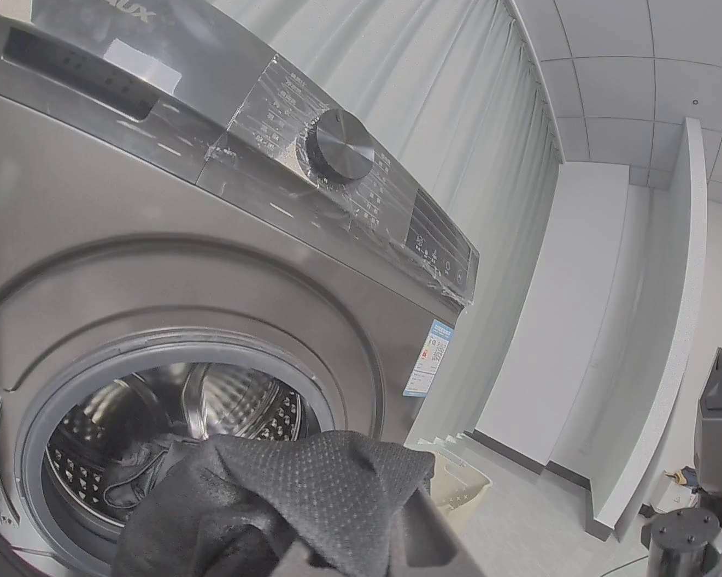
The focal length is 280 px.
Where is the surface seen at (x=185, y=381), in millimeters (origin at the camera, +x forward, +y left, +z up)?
(442, 314, -161)

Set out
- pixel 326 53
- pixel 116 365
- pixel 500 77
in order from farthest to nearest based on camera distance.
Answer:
1. pixel 500 77
2. pixel 326 53
3. pixel 116 365

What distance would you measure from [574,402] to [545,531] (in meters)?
1.244

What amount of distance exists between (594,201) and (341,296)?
3004 mm

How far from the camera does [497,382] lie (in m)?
2.232

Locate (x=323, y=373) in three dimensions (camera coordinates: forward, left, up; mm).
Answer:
(280, 38, -86)

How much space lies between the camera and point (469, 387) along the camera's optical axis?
190.2 centimetres

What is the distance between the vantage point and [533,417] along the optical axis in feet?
6.390

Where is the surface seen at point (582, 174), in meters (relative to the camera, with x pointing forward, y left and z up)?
(2.259, -2.182, 1.177)

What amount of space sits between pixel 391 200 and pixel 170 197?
7.57 inches

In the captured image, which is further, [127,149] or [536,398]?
[536,398]

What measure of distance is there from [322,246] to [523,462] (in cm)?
254.8

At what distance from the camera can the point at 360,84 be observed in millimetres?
830

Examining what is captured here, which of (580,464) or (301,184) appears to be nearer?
(301,184)

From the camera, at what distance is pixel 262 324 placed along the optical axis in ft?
0.749

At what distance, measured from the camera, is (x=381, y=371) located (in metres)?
0.327

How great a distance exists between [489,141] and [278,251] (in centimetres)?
161.5

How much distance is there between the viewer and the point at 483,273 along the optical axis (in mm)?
1623

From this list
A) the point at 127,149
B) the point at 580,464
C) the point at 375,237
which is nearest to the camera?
the point at 127,149

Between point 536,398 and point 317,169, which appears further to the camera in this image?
point 536,398

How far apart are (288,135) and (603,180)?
320.1cm

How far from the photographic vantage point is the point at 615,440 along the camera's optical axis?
1480 mm

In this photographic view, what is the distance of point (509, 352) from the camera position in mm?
2257
